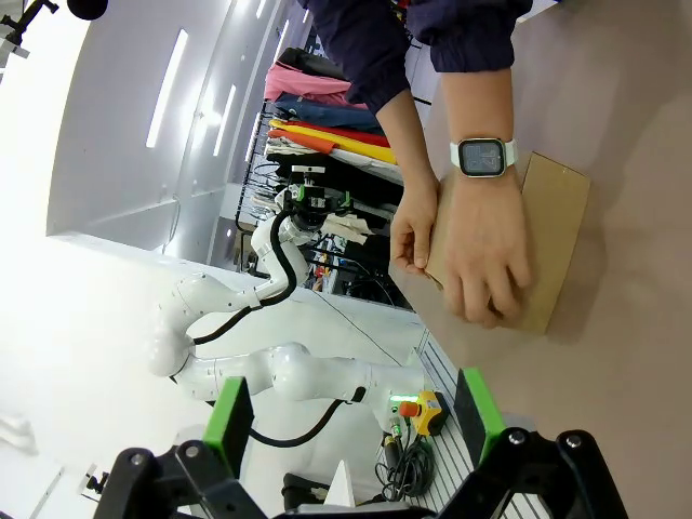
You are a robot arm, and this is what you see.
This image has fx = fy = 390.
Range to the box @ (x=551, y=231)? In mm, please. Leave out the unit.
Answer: 366
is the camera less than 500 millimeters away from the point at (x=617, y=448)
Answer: Yes.
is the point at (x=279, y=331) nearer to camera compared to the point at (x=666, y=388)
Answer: No.
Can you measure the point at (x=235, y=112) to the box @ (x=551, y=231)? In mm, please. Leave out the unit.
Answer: 6157
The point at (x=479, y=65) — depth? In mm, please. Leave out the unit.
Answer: 313
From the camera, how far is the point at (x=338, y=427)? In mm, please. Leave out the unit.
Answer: 2062
